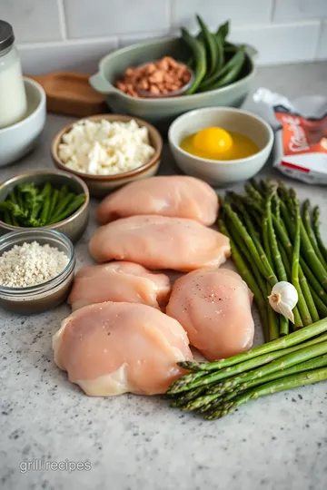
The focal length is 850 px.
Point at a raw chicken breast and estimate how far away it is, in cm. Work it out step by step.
Position in the image: (120, 349)
Endpoints: (53, 346), (191, 353)
Size in pixels = √((191 - 53)² + (353 - 346)²) = 138 px
Real size ≈ 15.7 cm
Depth = focal length · real size / size in pixels = 850 · 15.7 / 138 = 96.7 cm
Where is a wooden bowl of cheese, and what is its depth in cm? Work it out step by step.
Position in the image: (108, 151)
Endpoints: (51, 152), (162, 149)
Size in pixels = √((162 - 51)² + (152 - 149)²) = 111 px
Real size ≈ 15.6 cm
Depth = focal length · real size / size in pixels = 850 · 15.6 / 111 = 119.5 cm
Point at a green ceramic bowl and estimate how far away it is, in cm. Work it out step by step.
Position in the image: (166, 103)
Endpoints: (90, 78), (248, 89)
Size in pixels = √((248 - 90)² + (89 - 78)²) = 158 px
Real size ≈ 23.6 cm
Depth = focal length · real size / size in pixels = 850 · 23.6 / 158 = 127.0 cm
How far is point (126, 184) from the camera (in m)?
1.18
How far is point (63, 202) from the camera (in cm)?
113.1
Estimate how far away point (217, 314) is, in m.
1.00
